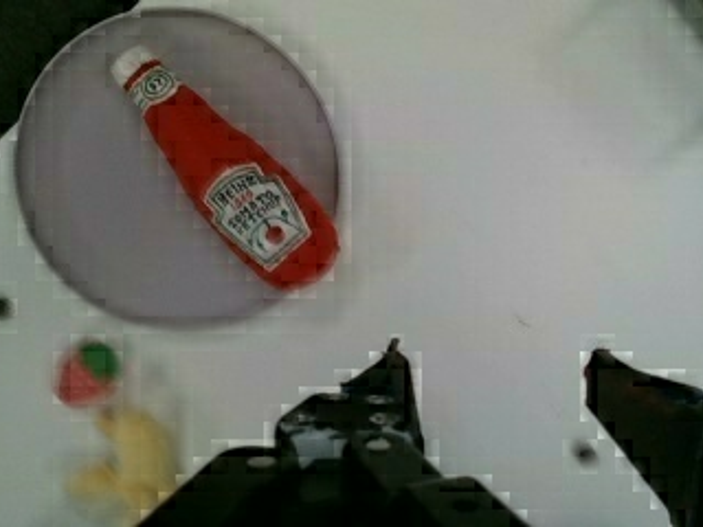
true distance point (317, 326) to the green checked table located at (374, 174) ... not found
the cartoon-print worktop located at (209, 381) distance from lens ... not in view
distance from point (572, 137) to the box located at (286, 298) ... not in this picture
plate pixel ... (82, 240)
point (462, 132) distance from viewpoint ... 0.545 m
